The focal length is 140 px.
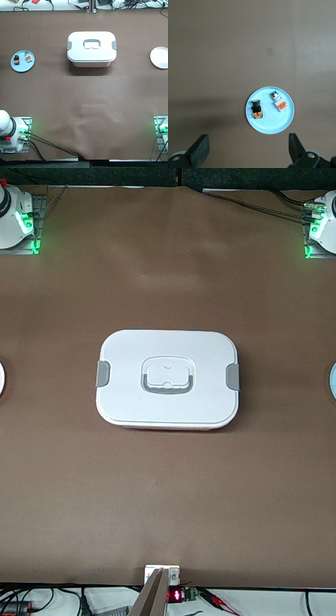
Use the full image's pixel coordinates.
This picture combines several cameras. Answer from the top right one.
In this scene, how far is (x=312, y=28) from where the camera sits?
49.2 cm

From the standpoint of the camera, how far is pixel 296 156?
4.54 inches

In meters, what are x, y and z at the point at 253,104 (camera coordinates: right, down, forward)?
(0.005, 0.076, 0.504)

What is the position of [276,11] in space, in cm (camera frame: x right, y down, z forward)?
(9.1, -26.8, 49.7)

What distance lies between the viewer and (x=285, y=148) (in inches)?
21.00

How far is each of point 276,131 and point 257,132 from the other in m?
0.074

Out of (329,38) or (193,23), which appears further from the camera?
(193,23)

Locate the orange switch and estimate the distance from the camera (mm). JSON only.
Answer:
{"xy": [257, 109], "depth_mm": 501}

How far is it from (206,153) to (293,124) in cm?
44.2

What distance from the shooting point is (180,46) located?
0.532 m

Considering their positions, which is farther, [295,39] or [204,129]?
[204,129]

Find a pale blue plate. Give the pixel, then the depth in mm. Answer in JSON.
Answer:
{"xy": [272, 123], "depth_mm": 527}

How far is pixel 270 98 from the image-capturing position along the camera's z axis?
1.710ft

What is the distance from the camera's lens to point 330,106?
0.508 meters

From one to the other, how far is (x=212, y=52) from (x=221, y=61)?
0.047 meters

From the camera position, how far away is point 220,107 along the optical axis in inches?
21.23

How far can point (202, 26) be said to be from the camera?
52.0cm

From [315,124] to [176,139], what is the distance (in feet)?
1.847
